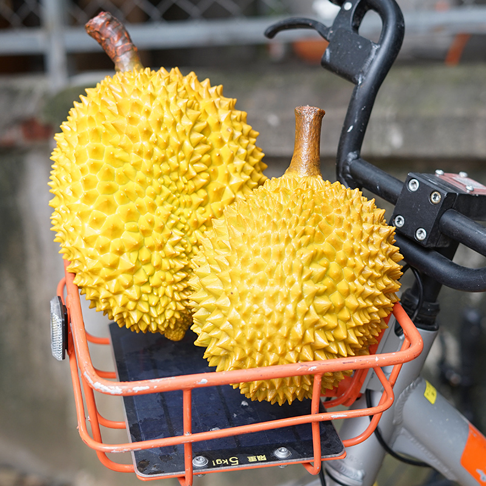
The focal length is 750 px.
(1) how wide the large yellow durian near (147, 187) is?
1) 21.3 cm
2) 12.3 cm
Solution: 1) 21.3 cm
(2) Looking at the smaller yellow durian near (294, 274), how wide is it?
1) 13.5 cm
2) 19.5 cm
Solution: 2) 19.5 cm
(3) Longest side of the smaller yellow durian near (294, 274) — how long?
1) 53.2 cm
2) 28.6 cm
3) 15.4 cm
Solution: 2) 28.6 cm
(4) Tell me how wide the brake lever is.
1) 2.4 cm
2) 1.3 cm
Solution: 2) 1.3 cm
(5) Can you estimate how far the black basket base plate near (205, 412) is from the large yellow durian near (147, 187)?
1) 49.8 cm
2) 24.6 cm
Solution: 2) 24.6 cm
